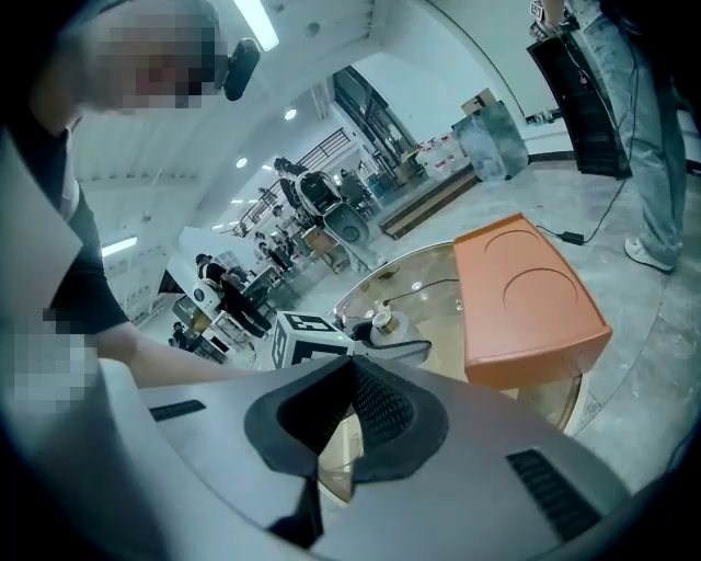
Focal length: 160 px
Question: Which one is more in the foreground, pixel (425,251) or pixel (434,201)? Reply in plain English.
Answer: Pixel (425,251), it seems.

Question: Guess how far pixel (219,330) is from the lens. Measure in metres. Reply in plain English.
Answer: Somewhere near 2.72m.

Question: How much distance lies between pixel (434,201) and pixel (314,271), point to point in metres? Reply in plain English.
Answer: That's roughly 2.22m.

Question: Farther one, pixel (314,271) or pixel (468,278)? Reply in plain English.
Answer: Pixel (314,271).

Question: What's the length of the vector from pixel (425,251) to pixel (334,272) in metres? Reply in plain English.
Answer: I get 2.21m.

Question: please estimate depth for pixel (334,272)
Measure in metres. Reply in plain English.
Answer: Its depth is about 2.64m.

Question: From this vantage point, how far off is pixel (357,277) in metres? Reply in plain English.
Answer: The camera is 1.98m from pixel (357,277).

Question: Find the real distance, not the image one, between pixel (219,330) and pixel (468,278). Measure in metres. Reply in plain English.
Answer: My estimate is 3.94m.

